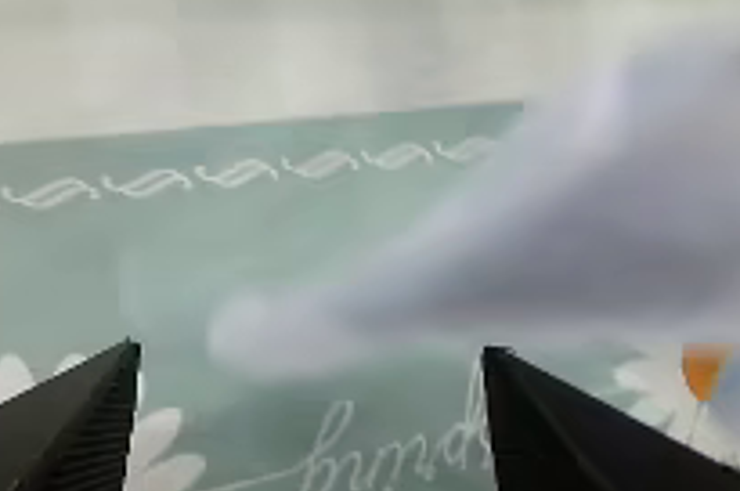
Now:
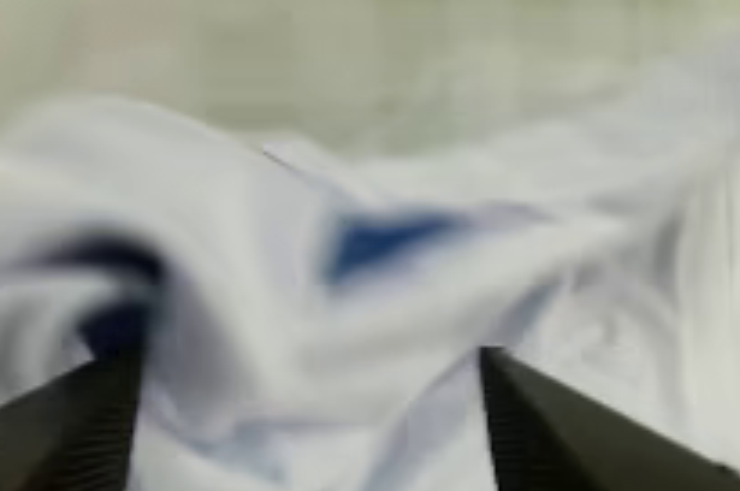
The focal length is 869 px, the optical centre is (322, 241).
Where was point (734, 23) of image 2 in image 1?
out of view
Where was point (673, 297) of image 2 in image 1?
out of view
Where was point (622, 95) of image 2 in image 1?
out of view
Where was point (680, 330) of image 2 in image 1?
out of view
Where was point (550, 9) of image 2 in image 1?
out of view
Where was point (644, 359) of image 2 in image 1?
out of view
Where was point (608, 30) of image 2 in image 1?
out of view
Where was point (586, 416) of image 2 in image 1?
on the gripper
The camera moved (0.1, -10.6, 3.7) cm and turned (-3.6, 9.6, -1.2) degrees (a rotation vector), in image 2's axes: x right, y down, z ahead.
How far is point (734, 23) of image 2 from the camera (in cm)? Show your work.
Same point in image 1: out of view, so can't triangulate
Estimated depth: about 47.6 cm
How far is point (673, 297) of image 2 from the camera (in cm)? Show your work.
Same point in image 1: out of view, so can't triangulate
Estimated depth: about 45.3 cm
